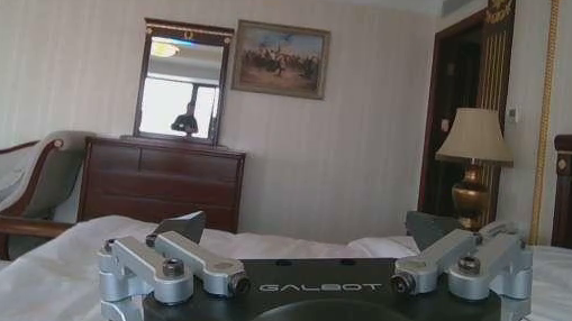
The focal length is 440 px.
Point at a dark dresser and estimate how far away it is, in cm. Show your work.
Pixel: (162, 182)
Edges: (82, 175), (241, 188)
Span in the image = sqrt((241 - 82)^2 + (188 - 175)^2) = 160 px
Actual span ≈ 113.2 cm
Depth = focal length * actual span / span in the image = 440 * 113.2 / 160 = 311.3 cm
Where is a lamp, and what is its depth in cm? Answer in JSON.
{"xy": [471, 163], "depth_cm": 257.9}
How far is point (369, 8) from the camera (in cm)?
385.8
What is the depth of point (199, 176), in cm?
321.9
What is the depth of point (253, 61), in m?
3.73
